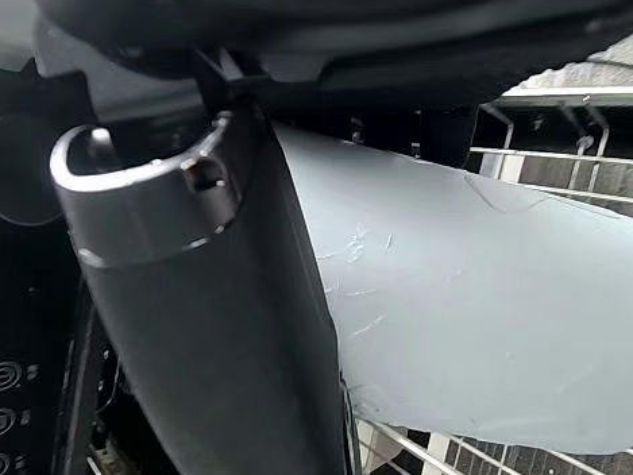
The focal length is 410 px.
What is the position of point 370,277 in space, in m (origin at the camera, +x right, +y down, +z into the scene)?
(0.013, 0.009, 0.095)

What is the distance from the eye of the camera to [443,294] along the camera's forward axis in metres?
0.098

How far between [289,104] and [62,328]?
224mm

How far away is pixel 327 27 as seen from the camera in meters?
0.048

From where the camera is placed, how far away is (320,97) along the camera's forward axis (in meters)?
0.071

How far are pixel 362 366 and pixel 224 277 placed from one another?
5.0 centimetres

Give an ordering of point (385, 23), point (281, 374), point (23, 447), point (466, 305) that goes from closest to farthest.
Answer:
point (385, 23) → point (281, 374) → point (466, 305) → point (23, 447)

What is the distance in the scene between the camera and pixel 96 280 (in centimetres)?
6.3

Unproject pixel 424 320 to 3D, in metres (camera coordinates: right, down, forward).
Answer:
(0.026, 0.020, 0.098)

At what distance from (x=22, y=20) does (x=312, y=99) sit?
0.176m

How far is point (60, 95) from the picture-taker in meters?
0.182

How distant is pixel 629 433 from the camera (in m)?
0.110

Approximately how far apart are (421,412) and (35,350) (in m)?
0.218

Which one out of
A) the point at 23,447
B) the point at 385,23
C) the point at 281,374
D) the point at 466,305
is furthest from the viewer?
the point at 23,447

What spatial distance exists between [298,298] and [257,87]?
36 mm

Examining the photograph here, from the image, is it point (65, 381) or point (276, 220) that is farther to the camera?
point (65, 381)

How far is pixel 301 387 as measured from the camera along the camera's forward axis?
0.078 m

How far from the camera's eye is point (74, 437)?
0.253m

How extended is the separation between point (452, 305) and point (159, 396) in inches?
2.63

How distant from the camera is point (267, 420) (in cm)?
7.7

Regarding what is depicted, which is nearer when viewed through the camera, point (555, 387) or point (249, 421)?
point (249, 421)

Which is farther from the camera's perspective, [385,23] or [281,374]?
[281,374]

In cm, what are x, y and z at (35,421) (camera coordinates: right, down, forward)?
(-15.7, 10.3, 23.7)
